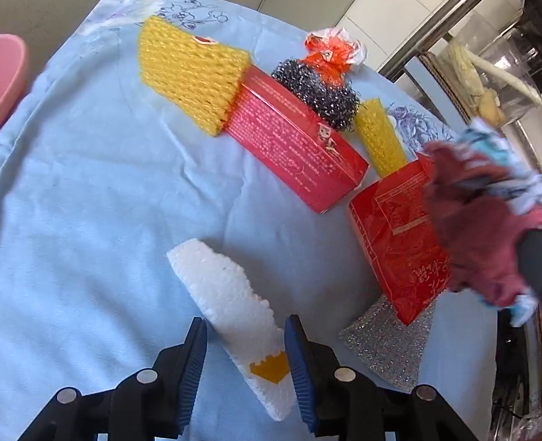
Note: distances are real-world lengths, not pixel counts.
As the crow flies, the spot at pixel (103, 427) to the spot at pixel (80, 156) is 0.139 m.
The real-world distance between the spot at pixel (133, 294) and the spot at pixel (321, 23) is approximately 1.103 m.
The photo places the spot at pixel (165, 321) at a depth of 0.118 m.
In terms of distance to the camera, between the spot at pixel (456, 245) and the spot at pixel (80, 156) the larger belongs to the spot at pixel (80, 156).
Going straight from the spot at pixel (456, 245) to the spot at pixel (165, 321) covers 0.125 m.
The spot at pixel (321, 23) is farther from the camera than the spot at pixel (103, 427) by 0.788 m.
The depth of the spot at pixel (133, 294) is 0.116 m.
